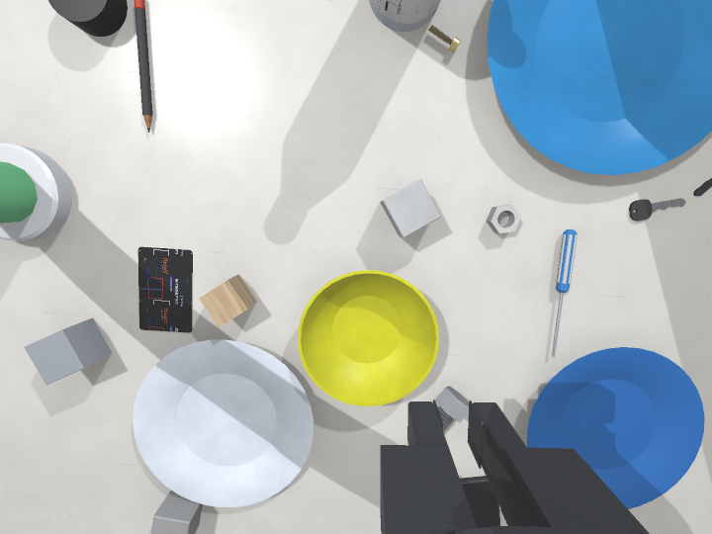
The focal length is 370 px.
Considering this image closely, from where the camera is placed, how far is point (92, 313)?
377 millimetres

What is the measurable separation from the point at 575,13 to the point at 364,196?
25.2 cm

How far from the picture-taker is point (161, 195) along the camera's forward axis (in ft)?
1.184

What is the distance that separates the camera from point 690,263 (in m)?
0.373

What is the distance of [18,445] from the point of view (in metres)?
0.397

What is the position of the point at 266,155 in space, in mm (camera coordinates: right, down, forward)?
(-87, -108, 356)

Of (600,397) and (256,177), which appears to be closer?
(256,177)

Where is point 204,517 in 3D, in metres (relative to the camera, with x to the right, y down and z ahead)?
(-0.169, 0.280, 0.411)

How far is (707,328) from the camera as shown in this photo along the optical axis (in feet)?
1.254

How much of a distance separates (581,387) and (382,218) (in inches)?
10.81

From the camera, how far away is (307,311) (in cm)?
34.3

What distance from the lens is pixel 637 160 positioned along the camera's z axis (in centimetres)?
34.0

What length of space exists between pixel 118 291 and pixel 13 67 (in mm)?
227

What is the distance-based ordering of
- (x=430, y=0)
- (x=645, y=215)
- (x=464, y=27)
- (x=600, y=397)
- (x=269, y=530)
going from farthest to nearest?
(x=269, y=530) > (x=600, y=397) > (x=645, y=215) > (x=464, y=27) > (x=430, y=0)

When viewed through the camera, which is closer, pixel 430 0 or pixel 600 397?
pixel 430 0

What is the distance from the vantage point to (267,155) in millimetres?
356

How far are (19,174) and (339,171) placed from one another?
287 millimetres
